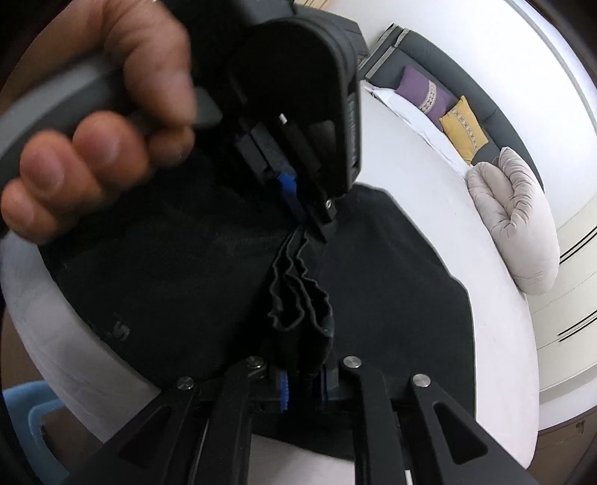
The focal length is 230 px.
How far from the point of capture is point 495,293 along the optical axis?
0.434m

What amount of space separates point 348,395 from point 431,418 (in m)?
0.031

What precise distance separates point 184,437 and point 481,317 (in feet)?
1.530

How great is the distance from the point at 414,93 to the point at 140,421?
1.618 meters

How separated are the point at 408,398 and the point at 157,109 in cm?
14.3

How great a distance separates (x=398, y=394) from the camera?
0.066 meters

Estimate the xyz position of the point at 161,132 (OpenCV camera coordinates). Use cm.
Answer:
(-5.8, -5.3, 7.2)

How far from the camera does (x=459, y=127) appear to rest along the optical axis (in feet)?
3.423

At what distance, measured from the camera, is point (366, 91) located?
2.758ft

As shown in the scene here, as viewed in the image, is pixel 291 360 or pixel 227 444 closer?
pixel 227 444

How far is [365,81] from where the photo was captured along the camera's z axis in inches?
49.77

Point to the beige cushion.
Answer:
[519,220]

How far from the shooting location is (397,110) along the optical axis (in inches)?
37.00

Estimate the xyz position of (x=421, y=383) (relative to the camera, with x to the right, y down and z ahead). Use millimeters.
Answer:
(45, 46, 67)

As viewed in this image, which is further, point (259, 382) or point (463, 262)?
point (463, 262)

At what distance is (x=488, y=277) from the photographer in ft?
1.472

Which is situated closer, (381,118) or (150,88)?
(150,88)

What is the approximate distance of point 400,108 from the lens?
975mm
